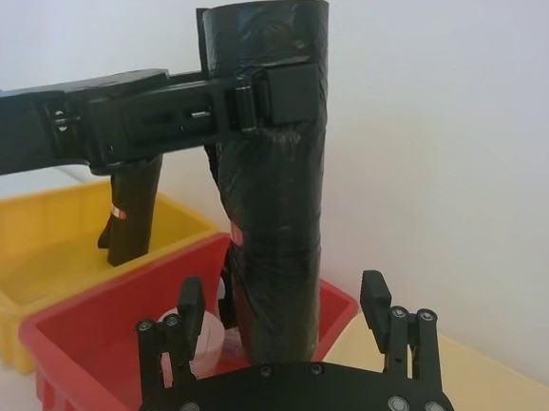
Prompt: From where this photo was taken, how far away is the spot at x=516, y=158?
(a) 178 mm
(b) 554 mm
(c) 314 mm
Response: c

Prompt: From where this photo was taken, how far away is the spot at x=313, y=393?
(a) 224 mm
(b) 51 mm
(c) 106 mm
(d) 472 mm
Response: c

Prompt: From where this photo was taken, how far away is the spot at x=27, y=399?
(a) 271 mm
(b) 146 mm
Response: a

Prompt: From where this photo was taken, how far away is the spot at x=189, y=138?
(a) 123 mm
(b) 217 mm
Response: a

Prompt: From where this photo was taken, how far away is the spot at x=327, y=336?
(a) 123 mm
(b) 197 mm
(c) 314 mm
(d) 502 mm
Response: c

Prompt: From where this photo was taken, how far away is the spot at x=472, y=314?
(a) 37 mm
(b) 79 mm
(c) 169 mm
(d) 361 mm
Response: d

